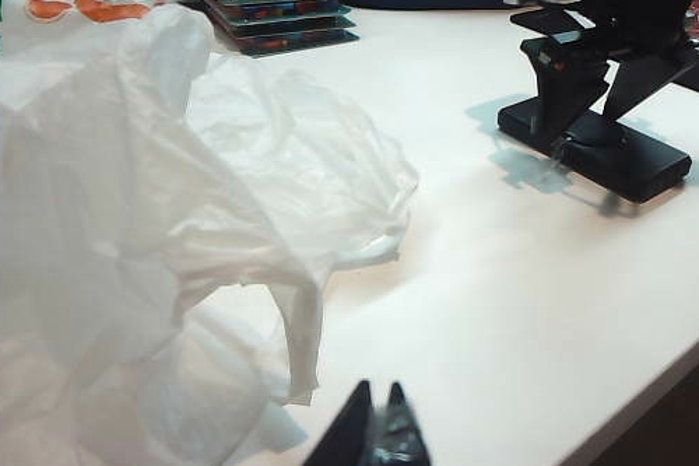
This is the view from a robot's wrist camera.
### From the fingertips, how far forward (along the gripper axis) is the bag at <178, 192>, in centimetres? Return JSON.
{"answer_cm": 10.6}

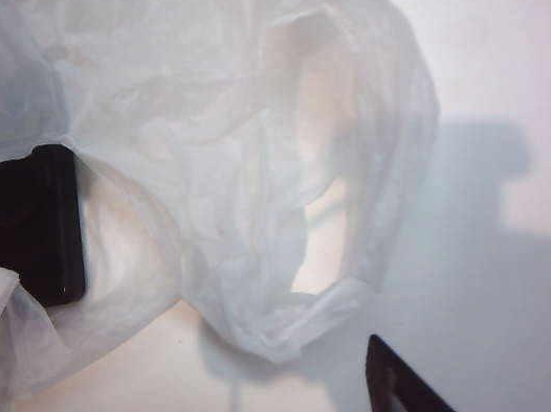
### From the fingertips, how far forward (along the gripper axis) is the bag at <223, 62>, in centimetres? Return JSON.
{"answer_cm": 18.7}

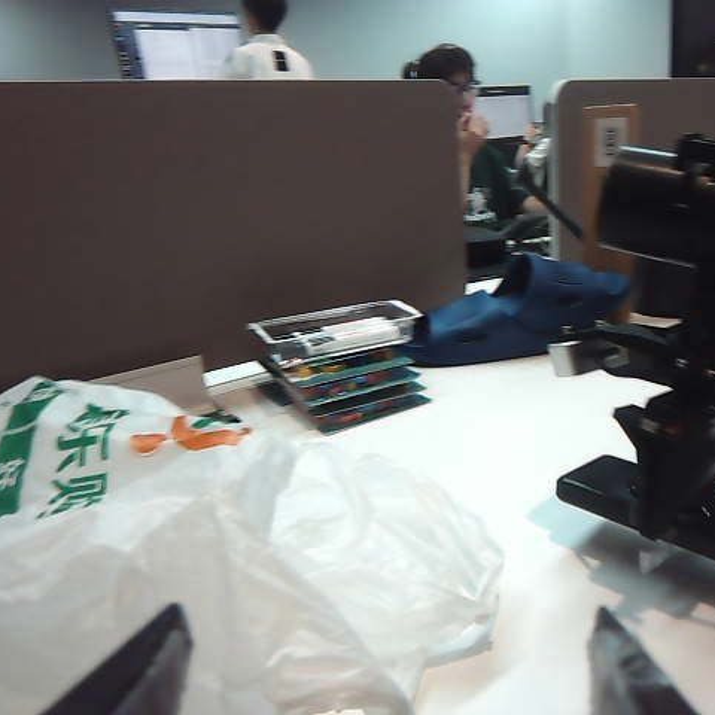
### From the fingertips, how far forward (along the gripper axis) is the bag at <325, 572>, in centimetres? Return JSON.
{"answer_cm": 21.0}

